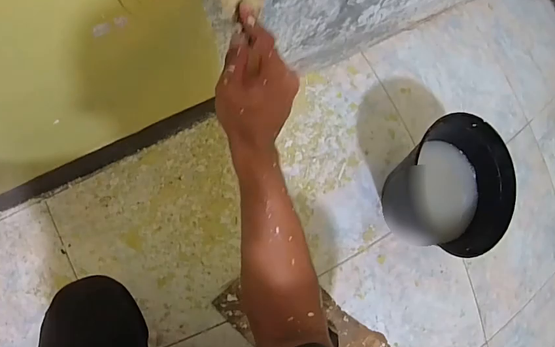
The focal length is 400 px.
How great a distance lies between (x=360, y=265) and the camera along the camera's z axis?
82.0 cm

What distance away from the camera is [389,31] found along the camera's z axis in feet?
2.845

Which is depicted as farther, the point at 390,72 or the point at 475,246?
the point at 390,72

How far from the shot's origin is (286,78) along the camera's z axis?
383 mm

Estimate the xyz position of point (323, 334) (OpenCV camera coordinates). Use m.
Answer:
(0.061, 0.174, 0.420)

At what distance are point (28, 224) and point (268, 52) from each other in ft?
2.166

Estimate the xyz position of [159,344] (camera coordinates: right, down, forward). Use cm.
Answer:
(-21.6, 35.1, 73.7)

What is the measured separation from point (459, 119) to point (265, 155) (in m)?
0.461

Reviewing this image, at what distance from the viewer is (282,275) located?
1.358ft

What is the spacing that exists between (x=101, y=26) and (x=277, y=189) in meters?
0.245

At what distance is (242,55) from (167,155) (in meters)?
0.454

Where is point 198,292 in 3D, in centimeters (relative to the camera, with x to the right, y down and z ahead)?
(-14.7, 23.7, 76.5)

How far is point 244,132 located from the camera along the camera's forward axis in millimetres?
390

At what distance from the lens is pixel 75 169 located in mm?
737

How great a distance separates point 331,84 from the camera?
869mm

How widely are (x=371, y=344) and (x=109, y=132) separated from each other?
68.6 centimetres

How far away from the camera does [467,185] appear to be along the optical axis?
2.348 feet

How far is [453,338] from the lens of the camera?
32.44 inches

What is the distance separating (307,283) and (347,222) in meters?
0.417
